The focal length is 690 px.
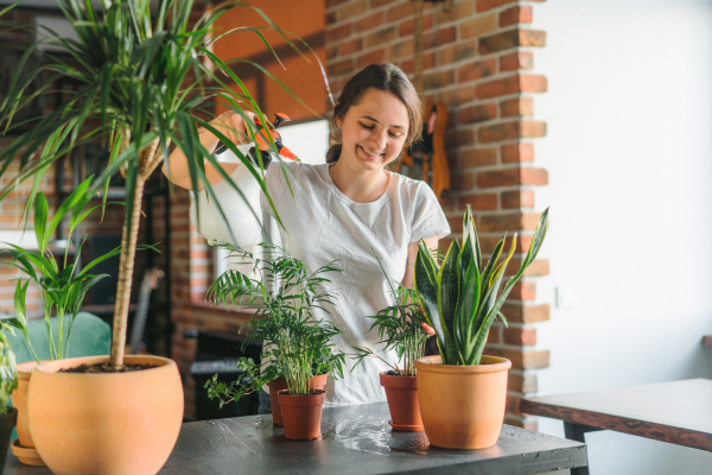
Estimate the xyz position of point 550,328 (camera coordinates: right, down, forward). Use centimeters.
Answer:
(65, 30, 231)

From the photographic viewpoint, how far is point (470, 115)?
8.00ft

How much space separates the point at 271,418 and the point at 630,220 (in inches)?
67.1

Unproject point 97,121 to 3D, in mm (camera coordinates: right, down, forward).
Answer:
(-1999, -896, 5344)

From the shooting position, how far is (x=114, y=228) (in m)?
5.41

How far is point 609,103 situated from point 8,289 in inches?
172

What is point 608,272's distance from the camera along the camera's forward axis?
96.2 inches

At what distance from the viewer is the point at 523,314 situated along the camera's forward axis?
2250mm

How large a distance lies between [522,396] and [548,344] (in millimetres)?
193

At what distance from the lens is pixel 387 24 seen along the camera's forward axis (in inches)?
112

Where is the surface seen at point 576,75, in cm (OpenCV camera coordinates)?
(76, -56, 237)

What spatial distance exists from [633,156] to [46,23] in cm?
409

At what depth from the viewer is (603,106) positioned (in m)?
2.43

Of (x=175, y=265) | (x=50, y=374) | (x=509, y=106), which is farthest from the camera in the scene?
(x=175, y=265)

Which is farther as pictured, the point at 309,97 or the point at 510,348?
the point at 309,97

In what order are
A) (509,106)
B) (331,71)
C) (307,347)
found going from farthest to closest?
(331,71)
(509,106)
(307,347)

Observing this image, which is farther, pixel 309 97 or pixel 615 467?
pixel 309 97

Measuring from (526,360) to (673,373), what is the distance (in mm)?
726

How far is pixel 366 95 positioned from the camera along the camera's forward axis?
159 cm

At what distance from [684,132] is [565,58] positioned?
2.10 ft

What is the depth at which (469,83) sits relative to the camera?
244 centimetres

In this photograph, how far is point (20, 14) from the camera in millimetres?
4848

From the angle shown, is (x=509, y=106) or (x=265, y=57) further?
(x=265, y=57)
